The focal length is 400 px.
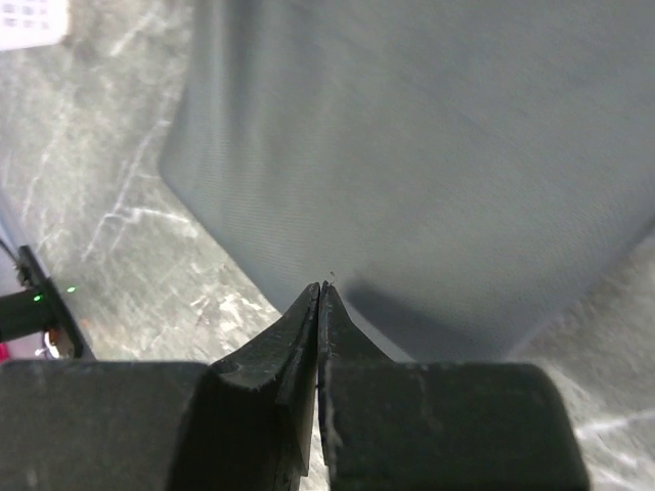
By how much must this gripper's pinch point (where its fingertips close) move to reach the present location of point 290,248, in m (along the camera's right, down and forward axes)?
(-0.018, -0.016, 0.057)

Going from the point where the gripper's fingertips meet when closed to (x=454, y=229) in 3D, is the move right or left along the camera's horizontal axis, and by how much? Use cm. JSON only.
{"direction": "right", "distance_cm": 5.1}

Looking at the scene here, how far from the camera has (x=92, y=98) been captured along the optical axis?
36.3cm

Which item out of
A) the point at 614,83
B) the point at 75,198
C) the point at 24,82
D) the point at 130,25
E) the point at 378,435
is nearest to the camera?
the point at 378,435

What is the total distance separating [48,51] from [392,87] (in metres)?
0.42

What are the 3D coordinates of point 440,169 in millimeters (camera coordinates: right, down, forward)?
(41, -29, 156)

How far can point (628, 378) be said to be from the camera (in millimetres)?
141

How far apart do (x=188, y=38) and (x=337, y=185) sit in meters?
0.16

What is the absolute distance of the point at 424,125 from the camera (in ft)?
0.52

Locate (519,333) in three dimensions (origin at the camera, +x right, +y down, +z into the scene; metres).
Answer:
(0.067, 0.033, 0.146)

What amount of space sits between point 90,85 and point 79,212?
14.6 cm

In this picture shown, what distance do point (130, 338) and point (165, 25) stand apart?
304mm

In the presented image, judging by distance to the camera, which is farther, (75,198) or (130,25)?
(75,198)

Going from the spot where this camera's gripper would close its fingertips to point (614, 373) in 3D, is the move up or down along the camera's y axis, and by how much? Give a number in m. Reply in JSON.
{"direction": "down", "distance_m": 0.029}

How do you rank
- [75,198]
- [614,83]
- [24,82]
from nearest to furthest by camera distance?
1. [614,83]
2. [75,198]
3. [24,82]

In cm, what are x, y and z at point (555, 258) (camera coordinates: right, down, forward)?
(7.4, 0.5, 13.5)

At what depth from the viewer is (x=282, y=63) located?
194 millimetres

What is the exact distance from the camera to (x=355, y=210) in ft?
0.60

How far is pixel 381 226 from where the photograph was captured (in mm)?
175

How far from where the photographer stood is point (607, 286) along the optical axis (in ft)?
0.46

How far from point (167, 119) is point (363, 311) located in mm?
211

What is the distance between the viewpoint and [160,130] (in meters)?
0.30

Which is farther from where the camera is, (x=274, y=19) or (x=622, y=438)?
(x=274, y=19)

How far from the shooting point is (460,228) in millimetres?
154

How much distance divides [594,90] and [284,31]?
0.14 meters

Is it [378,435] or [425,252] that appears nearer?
[378,435]

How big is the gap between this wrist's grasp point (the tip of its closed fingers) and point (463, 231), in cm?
5.9
